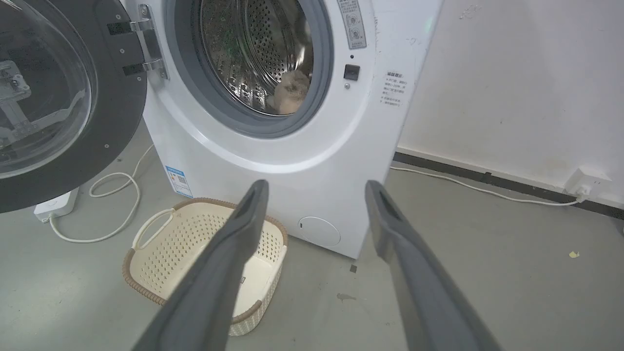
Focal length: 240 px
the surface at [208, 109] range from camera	0.527 meters
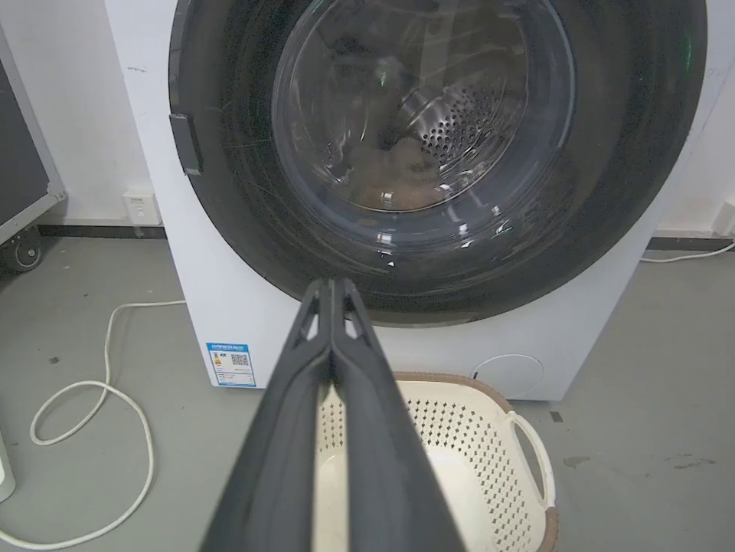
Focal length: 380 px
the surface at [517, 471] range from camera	0.474 meters
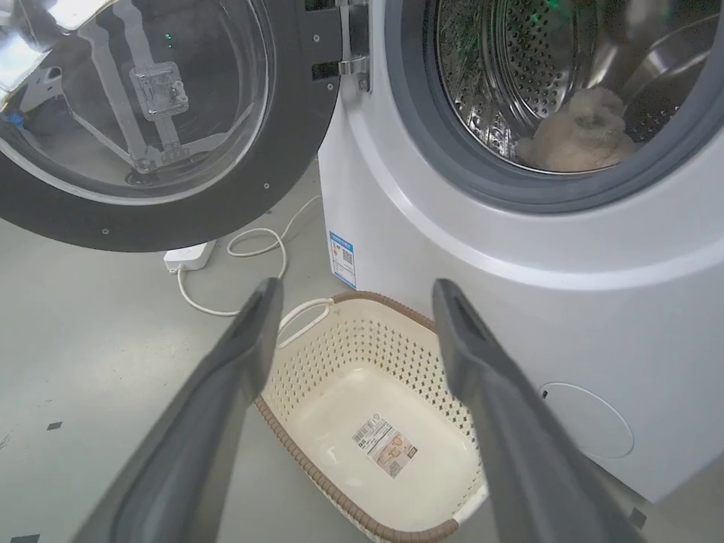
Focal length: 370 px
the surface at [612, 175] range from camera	0.327 meters
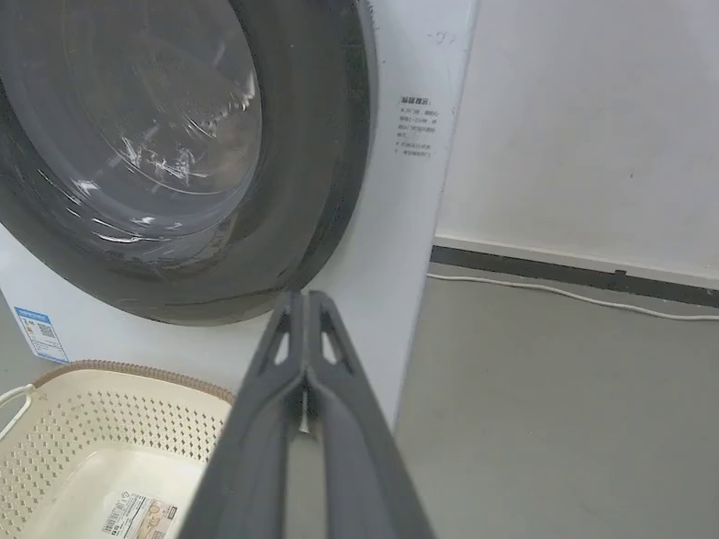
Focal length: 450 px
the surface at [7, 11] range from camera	0.389 meters
